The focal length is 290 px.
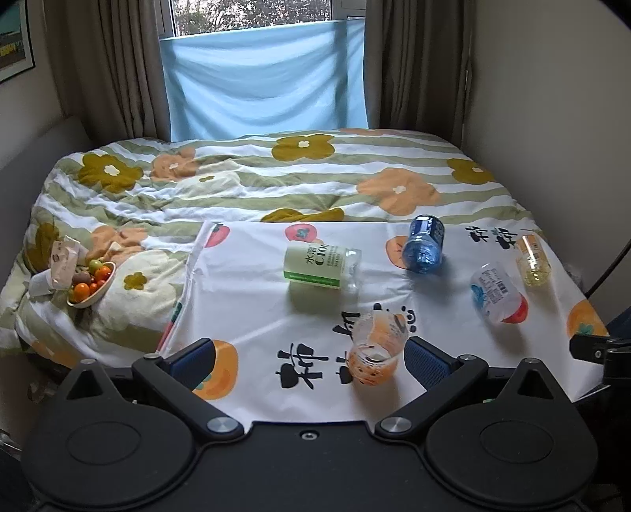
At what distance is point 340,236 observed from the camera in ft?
1.731

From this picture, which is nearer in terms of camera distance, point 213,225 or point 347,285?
point 347,285

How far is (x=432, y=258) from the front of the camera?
43.2 cm

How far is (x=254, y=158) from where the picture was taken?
1.114m

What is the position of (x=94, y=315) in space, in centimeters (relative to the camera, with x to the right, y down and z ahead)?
(-60.2, 11.7, 65.8)

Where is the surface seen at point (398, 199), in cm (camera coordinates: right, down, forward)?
(29.0, -24.5, 91.8)

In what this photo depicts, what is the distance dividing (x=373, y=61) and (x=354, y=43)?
18.4 centimetres

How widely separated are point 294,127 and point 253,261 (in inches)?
52.46

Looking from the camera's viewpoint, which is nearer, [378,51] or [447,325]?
[447,325]

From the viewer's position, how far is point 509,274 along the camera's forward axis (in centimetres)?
44.4

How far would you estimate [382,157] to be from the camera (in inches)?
43.32

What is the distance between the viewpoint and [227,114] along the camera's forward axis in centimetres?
145.5

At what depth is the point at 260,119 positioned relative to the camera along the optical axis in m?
1.494

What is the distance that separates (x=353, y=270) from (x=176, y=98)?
1.586 m

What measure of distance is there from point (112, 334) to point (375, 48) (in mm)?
1612

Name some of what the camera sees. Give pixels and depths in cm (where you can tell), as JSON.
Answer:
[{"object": "white label", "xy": [497, 294], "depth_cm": 35.6}, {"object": "blue cup", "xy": [424, 244], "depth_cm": 42.6}, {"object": "wrapped snack", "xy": [63, 262], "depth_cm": 66.2}, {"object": "yellow cup", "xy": [532, 260], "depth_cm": 40.6}, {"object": "orange-tinted clear cup", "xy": [375, 349]}, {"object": "flowered quilt", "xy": [316, 173], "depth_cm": 103.4}]

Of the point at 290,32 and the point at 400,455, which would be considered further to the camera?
the point at 290,32

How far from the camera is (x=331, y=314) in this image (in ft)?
1.357
